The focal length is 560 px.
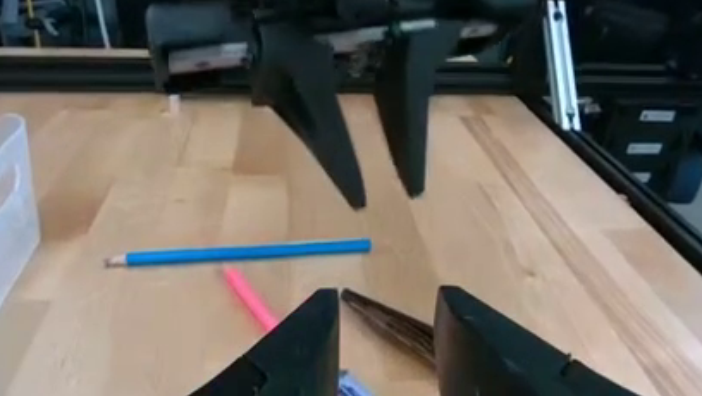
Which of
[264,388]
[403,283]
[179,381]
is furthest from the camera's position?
[403,283]

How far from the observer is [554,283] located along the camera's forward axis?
36.1 cm

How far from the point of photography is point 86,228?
38.3cm

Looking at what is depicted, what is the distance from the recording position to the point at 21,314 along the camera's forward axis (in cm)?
30.5

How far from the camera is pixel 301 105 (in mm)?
249

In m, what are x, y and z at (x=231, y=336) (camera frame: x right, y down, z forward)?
(-0.065, 0.076, 0.300)

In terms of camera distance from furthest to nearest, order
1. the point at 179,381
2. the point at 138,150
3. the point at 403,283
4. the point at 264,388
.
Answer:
the point at 138,150, the point at 403,283, the point at 179,381, the point at 264,388

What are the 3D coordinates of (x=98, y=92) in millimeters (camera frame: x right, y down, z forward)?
(-280, -117, 615)

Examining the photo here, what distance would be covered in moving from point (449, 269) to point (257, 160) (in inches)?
8.22

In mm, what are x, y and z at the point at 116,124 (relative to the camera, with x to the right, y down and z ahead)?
(-230, -71, 542)

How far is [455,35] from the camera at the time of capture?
0.263 meters

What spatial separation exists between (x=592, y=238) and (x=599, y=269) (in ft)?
0.135

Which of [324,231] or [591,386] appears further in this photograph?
[324,231]

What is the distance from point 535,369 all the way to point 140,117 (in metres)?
0.551

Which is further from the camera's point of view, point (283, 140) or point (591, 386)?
point (283, 140)

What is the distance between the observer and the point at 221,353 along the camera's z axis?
288 millimetres

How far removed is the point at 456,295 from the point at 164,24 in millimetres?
175

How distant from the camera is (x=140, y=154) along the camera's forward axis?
0.489m

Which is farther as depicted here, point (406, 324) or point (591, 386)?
point (406, 324)

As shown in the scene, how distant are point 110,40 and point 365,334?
2.731 ft

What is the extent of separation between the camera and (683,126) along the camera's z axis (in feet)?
2.322

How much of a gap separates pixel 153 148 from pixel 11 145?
7.40 inches

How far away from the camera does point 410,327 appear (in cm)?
30.8
